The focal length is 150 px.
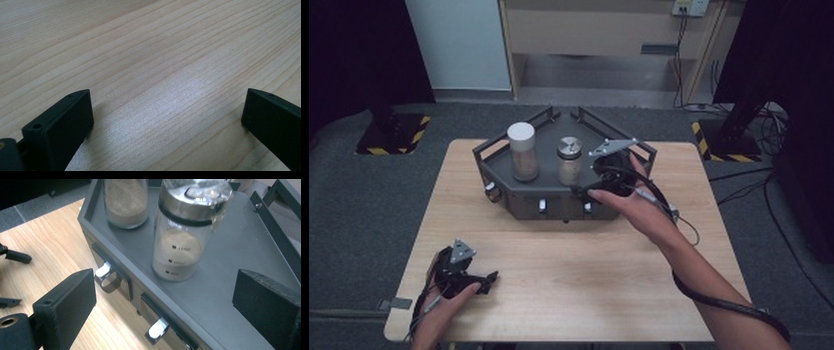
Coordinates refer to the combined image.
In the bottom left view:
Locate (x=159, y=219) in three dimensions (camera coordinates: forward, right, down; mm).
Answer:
(133, 8, -39)

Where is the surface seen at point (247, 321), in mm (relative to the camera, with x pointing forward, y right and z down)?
(161, 103, 60)

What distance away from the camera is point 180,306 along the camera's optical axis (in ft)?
0.55

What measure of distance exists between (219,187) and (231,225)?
152 mm

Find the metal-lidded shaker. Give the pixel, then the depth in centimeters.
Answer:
[185, 233], 12.3 centimeters

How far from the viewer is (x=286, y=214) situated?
4.984 feet

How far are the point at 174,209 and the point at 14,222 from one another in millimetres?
1508

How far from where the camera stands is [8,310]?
0.27 metres

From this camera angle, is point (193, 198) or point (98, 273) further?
point (98, 273)

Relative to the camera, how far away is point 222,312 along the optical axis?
0.17 metres

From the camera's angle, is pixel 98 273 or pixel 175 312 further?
pixel 98 273

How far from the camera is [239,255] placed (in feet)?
0.69

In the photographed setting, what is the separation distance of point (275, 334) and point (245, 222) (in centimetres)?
23.6

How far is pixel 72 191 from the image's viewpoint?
1.41 metres

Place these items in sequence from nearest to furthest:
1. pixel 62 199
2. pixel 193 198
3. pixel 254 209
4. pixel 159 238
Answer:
pixel 193 198 < pixel 159 238 < pixel 254 209 < pixel 62 199

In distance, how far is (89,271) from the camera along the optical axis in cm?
8.7

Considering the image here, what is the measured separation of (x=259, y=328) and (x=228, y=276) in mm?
126

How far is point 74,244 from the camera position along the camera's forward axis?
358mm
